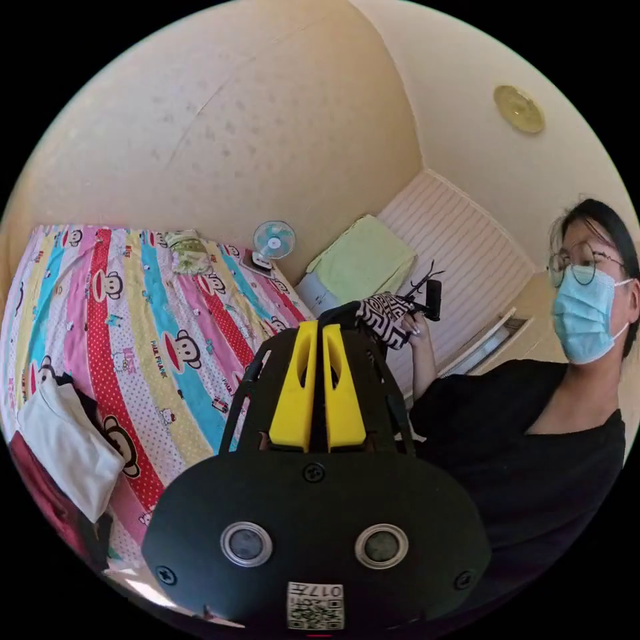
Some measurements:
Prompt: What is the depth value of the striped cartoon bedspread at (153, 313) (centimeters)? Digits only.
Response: 54.8

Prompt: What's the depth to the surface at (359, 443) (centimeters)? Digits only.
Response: 6.1

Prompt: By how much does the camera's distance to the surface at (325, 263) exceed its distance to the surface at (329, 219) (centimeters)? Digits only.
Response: 36.4

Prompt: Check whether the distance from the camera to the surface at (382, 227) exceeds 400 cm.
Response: No

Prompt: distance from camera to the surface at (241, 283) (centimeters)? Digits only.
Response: 107.5

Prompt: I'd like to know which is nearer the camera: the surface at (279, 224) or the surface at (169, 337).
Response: surface at (169, 337)

